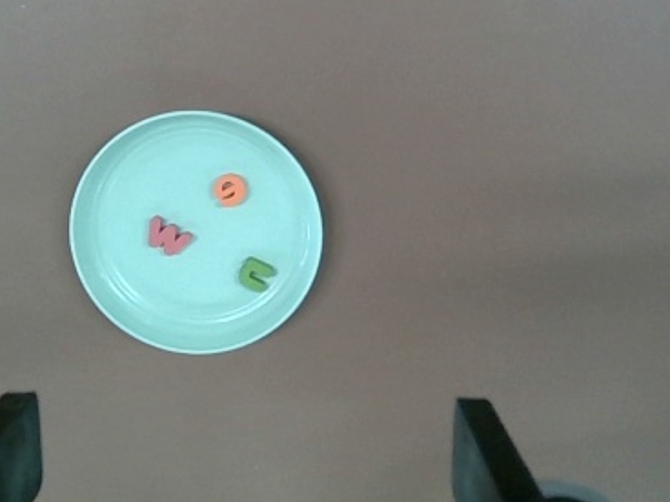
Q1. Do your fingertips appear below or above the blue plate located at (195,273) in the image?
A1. below

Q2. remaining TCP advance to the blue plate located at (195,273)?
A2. 41 cm

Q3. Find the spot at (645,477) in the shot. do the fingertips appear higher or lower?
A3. higher

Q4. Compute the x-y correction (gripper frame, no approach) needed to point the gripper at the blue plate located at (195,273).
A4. left 7 cm, then down 8 cm

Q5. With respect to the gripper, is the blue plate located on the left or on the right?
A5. left

